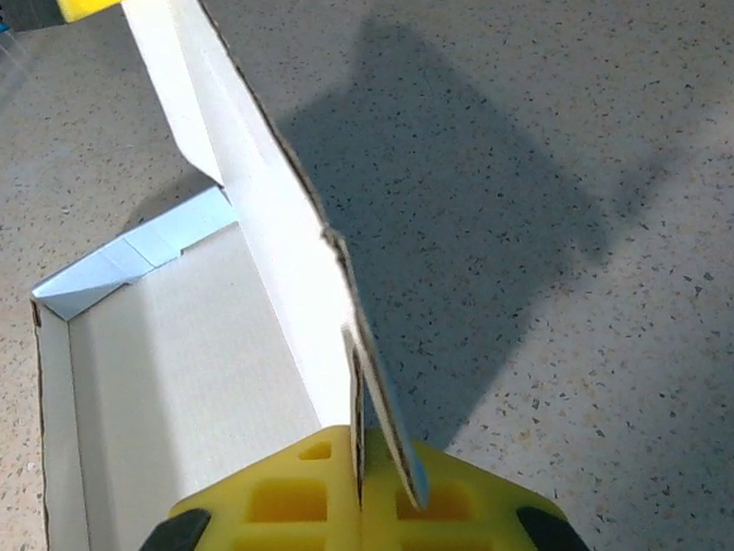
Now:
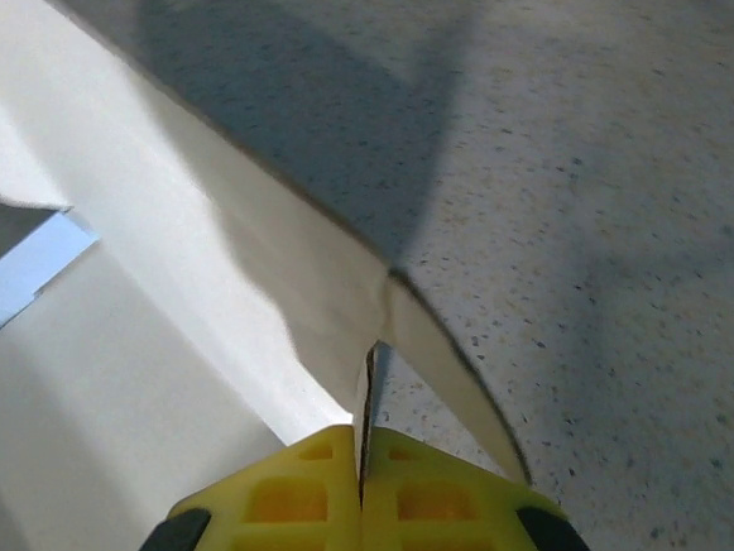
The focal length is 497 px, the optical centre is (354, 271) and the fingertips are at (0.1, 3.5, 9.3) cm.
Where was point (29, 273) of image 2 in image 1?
[181, 232]
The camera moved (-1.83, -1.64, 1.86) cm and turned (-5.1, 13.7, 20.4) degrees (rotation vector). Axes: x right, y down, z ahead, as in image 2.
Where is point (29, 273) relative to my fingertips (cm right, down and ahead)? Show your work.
Match in image 1: (181, 232)
Lens distortion: small
Corrected for the turn = (181, 232) rotated by (5.1, -13.7, -20.4) degrees = (22, 274)
Disparity in x = 22 - 29 = -7 px, too small to triangulate
Depth by eye ≈ 25.4 cm
Right of the camera ≈ -16.8 cm
Down from the camera ≈ 0.1 cm
Offset = (right, down, depth) - fingertips = (-16.8, 0.1, 25.4) - (0.1, 3.5, 9.3) = (-16.9, -3.4, 16.1) cm
Between the fingers? no
